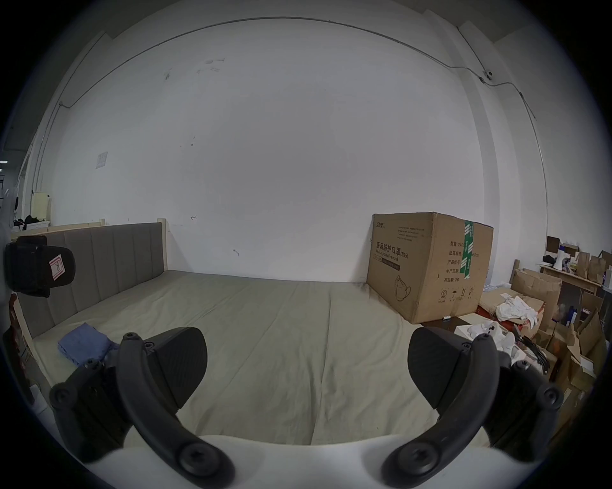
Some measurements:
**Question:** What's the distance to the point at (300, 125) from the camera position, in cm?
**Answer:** 107.3 centimetres

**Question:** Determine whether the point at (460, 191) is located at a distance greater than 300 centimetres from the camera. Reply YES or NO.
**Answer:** NO

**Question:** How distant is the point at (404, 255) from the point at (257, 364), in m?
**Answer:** 0.789 metres

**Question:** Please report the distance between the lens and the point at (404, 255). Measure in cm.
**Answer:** 81.1 centimetres

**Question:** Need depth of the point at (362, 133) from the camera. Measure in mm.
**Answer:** 1109 millimetres

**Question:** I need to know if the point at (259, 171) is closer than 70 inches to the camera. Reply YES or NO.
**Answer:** YES

